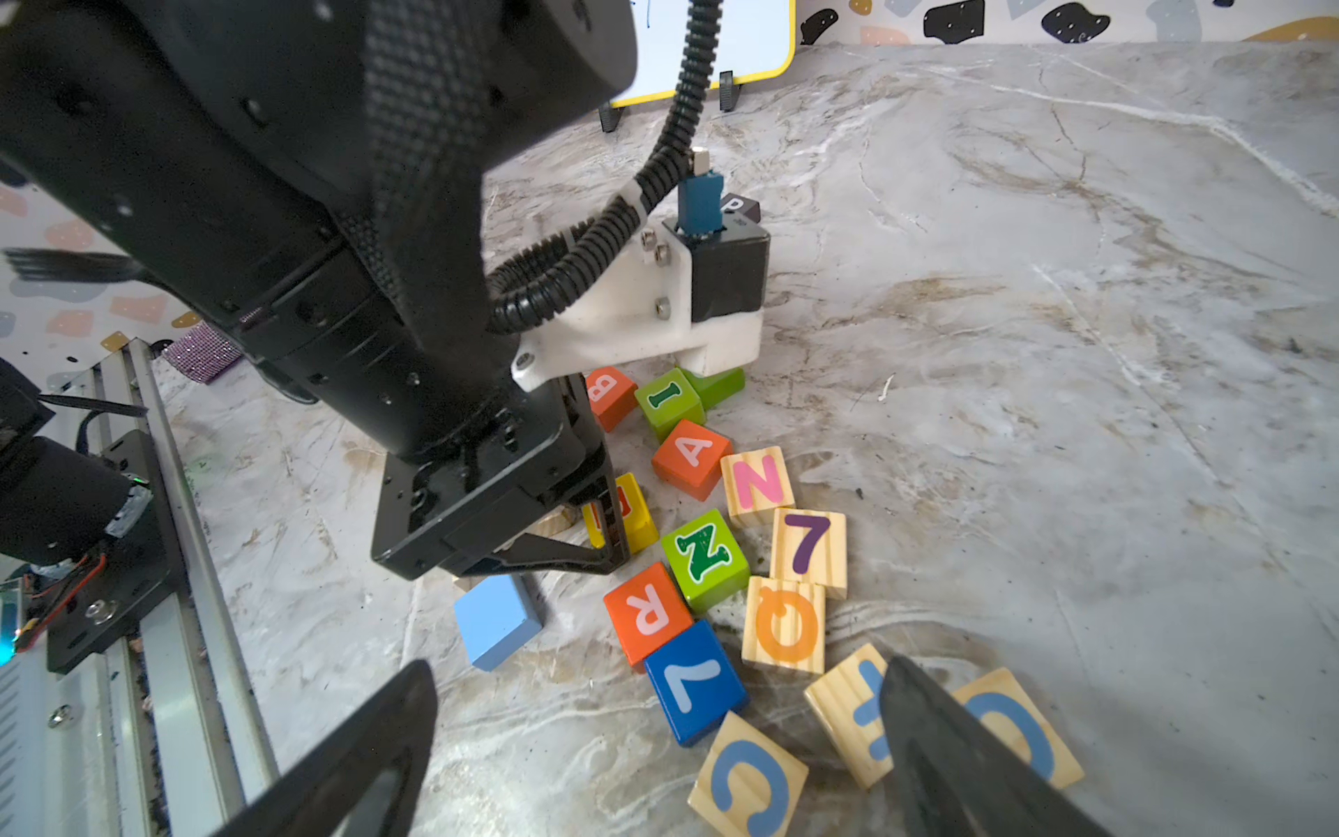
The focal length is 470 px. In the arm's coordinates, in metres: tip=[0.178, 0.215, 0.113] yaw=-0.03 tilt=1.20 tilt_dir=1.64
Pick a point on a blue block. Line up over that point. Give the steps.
Blue block: at (699, 690)
Spot straight below the gripper: (725, 753)
Offset right in the picture ≈ -0.008 m
Offset up in the picture ≈ 0.018 m
Picture right, in the arm's axes = (cos(yaw), sin(yaw)) = (cos(-0.03), sin(-0.03)) = (1.000, -0.030)
Picture up, in the arm's axes = (-sin(yaw), cos(yaw)) = (0.030, 1.000)
Move = offset right × picture right + offset up × picture up = -0.008 × (1.000, -0.030) + 0.018 × (0.030, 1.000) = (-0.007, 0.018) m
Goal = tip + move = (0.178, 0.215) + (-0.007, 0.018) = (0.171, 0.233) m
Distance to move = √((-0.007)² + 0.018²) = 0.019 m
Already lined up (within 0.02 m)? 0.019 < 0.02, so yes
